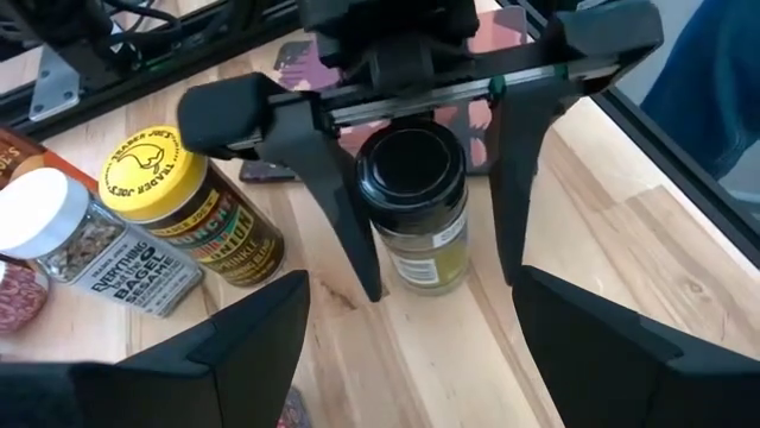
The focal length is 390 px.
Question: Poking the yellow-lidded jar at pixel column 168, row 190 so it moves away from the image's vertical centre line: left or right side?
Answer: Right

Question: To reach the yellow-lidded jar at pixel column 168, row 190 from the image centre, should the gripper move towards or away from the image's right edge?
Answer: Away from

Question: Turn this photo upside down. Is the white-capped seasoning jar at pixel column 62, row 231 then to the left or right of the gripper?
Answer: Right

